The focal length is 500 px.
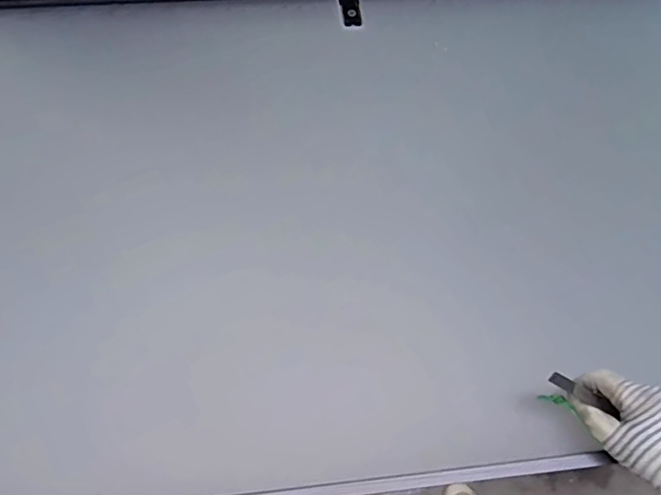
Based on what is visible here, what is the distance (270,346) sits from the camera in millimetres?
975

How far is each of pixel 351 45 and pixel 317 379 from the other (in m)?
0.612

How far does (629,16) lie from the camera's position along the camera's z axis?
2.503 ft

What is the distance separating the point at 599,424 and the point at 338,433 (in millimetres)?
582

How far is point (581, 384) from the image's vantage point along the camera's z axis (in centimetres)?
49.5

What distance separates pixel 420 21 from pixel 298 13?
0.629ft

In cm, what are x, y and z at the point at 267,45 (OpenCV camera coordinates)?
(-10.4, -33.1, 80.7)

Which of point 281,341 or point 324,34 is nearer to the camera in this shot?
point 324,34

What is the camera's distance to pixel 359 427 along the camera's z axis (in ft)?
3.130

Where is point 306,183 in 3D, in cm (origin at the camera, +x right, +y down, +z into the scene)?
(-4.5, -12.0, 92.0)

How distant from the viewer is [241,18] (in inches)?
30.93

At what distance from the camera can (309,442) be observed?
0.975 meters

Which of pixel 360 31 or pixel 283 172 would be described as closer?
pixel 360 31

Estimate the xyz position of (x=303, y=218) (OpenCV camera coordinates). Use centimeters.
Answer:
(-5.2, -5.6, 93.3)

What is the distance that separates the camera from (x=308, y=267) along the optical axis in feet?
3.122

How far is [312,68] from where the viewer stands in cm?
81.6

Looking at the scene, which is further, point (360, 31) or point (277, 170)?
point (277, 170)

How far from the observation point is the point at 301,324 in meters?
0.973

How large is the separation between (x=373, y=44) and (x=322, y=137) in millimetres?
184

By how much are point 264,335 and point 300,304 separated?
0.094 meters

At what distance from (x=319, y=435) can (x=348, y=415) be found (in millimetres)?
73
